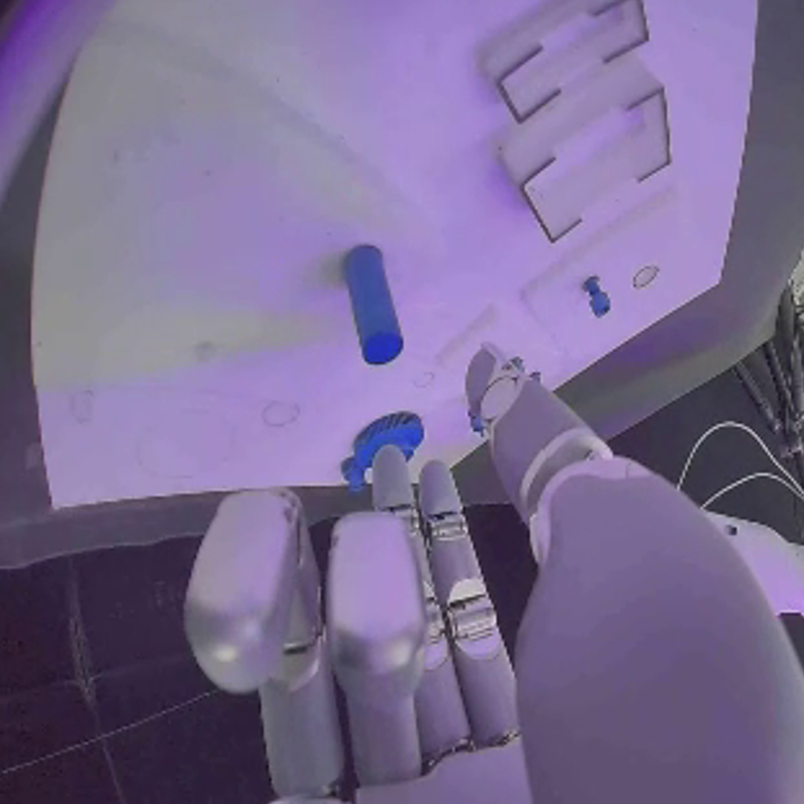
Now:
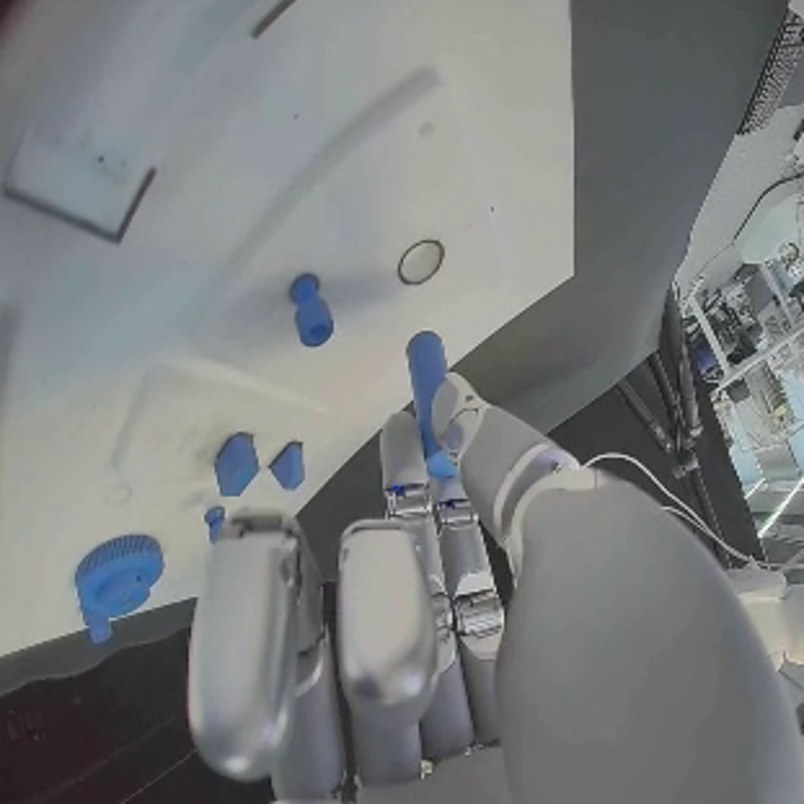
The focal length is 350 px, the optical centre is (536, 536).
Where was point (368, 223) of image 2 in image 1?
[623, 250]
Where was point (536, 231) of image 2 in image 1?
[701, 256]
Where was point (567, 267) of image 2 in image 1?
[717, 274]
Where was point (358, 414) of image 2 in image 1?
[569, 359]
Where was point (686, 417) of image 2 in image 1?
[794, 401]
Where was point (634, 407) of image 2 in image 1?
[748, 387]
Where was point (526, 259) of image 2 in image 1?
[691, 272]
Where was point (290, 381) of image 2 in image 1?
[551, 329]
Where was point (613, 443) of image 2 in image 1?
[730, 417]
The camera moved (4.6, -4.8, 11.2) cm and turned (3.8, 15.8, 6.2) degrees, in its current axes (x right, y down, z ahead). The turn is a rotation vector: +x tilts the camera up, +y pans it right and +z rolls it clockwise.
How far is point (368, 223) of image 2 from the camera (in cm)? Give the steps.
In image 1: (623, 250)
Lens distortion: too large to triangulate
Depth by eye ~ 9.9 cm
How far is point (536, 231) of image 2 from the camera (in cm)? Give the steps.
In image 1: (701, 256)
Lens distortion: too large to triangulate
Depth by eye ~ 16.2 cm
